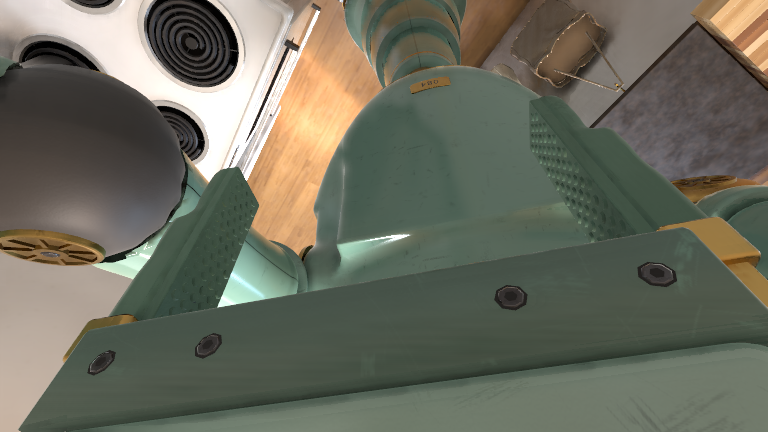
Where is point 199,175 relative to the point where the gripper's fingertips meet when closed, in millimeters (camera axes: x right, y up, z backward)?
(-110, 1, -81)

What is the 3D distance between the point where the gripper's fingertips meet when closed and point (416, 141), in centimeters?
36.5

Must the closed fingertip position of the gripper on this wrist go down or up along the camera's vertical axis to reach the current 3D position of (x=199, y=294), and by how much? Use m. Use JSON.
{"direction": "down", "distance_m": 0.046}

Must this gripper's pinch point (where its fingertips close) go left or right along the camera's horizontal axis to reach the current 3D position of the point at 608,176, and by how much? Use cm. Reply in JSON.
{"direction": "right", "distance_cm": 5.5}

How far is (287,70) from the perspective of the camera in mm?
1013

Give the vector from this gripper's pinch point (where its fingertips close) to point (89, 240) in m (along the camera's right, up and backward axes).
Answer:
(-0.127, -0.034, -0.018)

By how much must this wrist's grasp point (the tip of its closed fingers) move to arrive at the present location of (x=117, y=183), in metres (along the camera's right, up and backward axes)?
(-0.112, -0.009, -0.013)

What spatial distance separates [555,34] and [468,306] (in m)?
1.28

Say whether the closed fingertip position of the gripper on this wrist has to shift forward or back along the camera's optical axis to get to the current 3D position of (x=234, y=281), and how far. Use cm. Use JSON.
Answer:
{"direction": "forward", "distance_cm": 13.8}

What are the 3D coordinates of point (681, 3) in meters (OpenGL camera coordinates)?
(0.711, 0.508, -0.928)

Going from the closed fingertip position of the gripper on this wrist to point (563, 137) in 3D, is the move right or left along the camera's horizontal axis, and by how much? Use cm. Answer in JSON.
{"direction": "right", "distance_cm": 5.3}

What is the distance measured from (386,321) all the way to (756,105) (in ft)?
3.95

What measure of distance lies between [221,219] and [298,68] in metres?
1.88

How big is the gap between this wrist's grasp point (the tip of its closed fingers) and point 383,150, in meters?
0.38

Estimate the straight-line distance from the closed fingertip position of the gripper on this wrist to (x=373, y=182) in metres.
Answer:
0.33

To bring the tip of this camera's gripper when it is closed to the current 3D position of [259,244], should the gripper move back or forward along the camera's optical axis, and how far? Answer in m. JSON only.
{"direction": "forward", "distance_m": 0.166}

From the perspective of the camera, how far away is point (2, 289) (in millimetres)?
764

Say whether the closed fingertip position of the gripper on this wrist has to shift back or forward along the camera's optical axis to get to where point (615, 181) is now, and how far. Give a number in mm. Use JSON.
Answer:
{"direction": "back", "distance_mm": 59}

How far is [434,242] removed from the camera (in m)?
0.40

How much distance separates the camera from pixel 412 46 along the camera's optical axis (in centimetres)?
93.6
